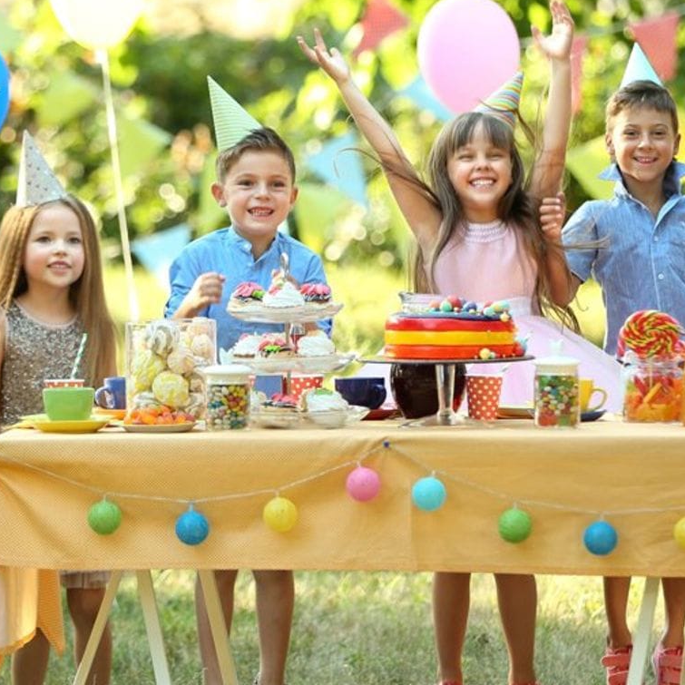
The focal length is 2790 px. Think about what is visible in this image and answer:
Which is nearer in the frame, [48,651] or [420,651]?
[48,651]

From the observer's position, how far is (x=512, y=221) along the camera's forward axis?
6.55m

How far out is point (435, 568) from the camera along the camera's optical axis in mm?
5013

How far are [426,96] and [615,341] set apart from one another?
13.2 ft

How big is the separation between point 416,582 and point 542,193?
10.2 ft

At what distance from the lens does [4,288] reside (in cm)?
677

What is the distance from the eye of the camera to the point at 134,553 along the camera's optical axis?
5.14 m

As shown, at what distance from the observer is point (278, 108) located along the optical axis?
1860cm

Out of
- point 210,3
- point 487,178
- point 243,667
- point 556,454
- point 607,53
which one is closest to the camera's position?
point 556,454

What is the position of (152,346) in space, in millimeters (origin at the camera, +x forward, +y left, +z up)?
(5321, 361, -7)

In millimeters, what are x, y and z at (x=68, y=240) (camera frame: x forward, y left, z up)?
(6746, 662, 246)

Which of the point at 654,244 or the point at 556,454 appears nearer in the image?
the point at 556,454

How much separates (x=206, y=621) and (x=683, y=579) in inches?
48.8

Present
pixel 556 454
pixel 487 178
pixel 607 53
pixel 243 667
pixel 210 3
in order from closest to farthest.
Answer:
pixel 556 454, pixel 487 178, pixel 243 667, pixel 607 53, pixel 210 3

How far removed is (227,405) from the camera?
5.18 metres

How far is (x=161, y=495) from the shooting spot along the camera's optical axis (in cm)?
509

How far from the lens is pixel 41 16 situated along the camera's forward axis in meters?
18.1

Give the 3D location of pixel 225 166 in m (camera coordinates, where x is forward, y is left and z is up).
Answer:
(6.62, 0.28, 0.42)

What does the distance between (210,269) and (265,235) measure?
16cm

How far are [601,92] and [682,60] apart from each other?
2685 millimetres

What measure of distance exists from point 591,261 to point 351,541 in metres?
2.34

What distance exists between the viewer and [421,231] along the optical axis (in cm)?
671

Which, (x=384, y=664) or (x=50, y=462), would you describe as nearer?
(x=50, y=462)
